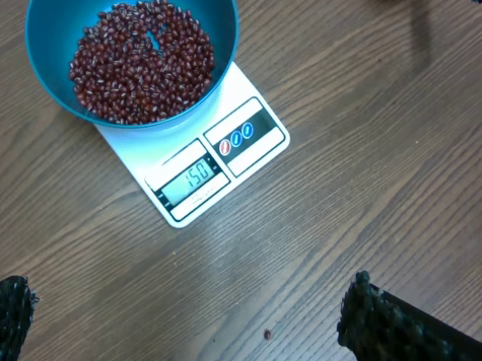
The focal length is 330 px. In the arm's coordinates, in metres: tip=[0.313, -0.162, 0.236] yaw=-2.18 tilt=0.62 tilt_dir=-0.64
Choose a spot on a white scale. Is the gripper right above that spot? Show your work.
White scale: pixel (212, 162)
Going straight down, the gripper lands at: (187, 250)
Offset right in the image: about 0.024 m
Offset up in the image: about 0.088 m
Image right, in the arm's axes = (cos(yaw), sin(yaw)) = (cos(-2.18), sin(-2.18)) = (-0.572, -0.820)
Image up, in the arm's axes = (-sin(yaw), cos(yaw)) = (0.820, -0.572)
Move = offset right * image right + offset up * image up = 0.024 * (-0.572, -0.820) + 0.088 * (0.820, -0.572) = (0.058, -0.070) m
New position = tip + move = (0.313, -0.162) + (0.058, -0.070) = (0.371, -0.232) m
Distance to move = sqrt(0.058^2 + (-0.070)^2) = 0.091 m
Lined up (within 0.02 m)? 0.091 >= 0.02, so no
